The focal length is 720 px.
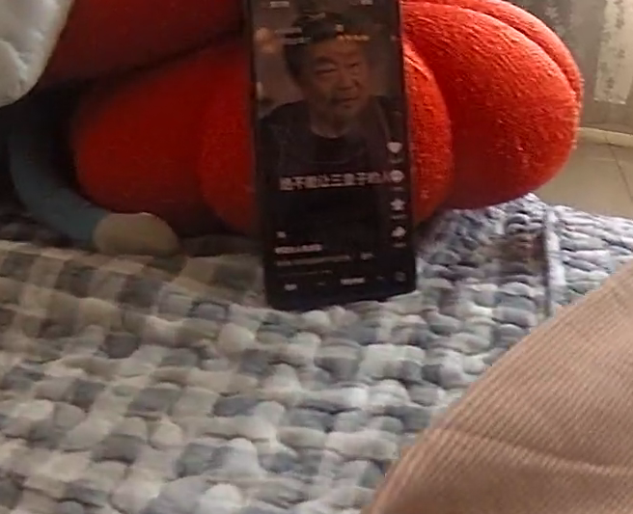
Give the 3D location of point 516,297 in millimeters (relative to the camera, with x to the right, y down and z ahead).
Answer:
(99, 19, 348)

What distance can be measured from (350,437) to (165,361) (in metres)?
0.098

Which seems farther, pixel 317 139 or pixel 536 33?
pixel 536 33

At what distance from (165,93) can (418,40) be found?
0.150 meters

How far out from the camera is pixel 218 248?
392mm

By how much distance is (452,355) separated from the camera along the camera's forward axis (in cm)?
30.8

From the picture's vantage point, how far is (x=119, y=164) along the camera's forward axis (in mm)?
410

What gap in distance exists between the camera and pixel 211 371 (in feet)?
1.010

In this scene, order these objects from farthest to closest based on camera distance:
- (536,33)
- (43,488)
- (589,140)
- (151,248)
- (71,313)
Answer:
1. (589,140)
2. (536,33)
3. (151,248)
4. (71,313)
5. (43,488)

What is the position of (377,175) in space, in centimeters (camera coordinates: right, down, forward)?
(3.0, -4.0, 35.3)

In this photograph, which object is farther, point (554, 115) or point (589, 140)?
point (589, 140)

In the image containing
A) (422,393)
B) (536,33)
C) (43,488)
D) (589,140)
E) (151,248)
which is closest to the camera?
(43,488)

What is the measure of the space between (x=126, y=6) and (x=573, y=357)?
303mm

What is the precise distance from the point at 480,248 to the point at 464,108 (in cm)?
9.2

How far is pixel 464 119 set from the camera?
38.7cm

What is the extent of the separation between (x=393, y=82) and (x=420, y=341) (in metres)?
0.128

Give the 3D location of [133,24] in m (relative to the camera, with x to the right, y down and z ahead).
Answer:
(-0.104, -0.135, 0.390)

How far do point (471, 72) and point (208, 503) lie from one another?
0.900 ft

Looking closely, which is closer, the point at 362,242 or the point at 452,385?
the point at 452,385

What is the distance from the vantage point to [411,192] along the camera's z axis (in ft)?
1.170

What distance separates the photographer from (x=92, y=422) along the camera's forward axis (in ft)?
0.920

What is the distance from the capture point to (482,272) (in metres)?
0.403

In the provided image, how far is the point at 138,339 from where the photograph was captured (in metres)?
0.329
